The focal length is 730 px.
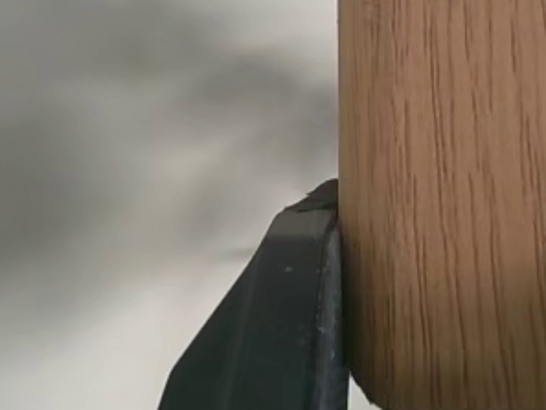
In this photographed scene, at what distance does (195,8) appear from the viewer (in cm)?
29.4

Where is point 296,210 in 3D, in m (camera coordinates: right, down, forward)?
(0.003, 0.001, 0.089)

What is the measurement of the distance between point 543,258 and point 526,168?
0.010 metres

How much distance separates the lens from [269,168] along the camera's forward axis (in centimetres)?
31.4

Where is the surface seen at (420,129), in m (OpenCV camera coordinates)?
(0.017, -0.008, 0.080)

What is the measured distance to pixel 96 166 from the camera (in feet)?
0.761

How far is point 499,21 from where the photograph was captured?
8.0 cm

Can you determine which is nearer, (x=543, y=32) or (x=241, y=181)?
(x=543, y=32)

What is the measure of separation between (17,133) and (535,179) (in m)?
0.166

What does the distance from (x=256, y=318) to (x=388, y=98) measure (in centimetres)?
2.9

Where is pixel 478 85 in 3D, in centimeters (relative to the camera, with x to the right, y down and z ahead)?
(2.3, -1.4, 7.9)

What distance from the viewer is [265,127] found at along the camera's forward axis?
12.55 inches

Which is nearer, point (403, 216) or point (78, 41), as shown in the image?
point (403, 216)

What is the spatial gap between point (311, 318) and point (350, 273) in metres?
0.016

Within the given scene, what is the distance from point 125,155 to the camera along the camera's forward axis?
0.244 m

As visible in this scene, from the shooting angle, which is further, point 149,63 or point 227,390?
point 149,63

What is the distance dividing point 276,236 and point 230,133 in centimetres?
21.9

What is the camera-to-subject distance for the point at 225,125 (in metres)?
0.294

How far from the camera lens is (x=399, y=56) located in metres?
0.082

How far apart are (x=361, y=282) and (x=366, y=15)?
31mm

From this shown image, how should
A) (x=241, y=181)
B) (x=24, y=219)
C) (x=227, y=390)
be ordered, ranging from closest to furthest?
(x=227, y=390) → (x=24, y=219) → (x=241, y=181)

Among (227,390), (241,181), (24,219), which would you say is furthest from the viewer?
(241,181)

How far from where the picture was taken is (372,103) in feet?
0.270
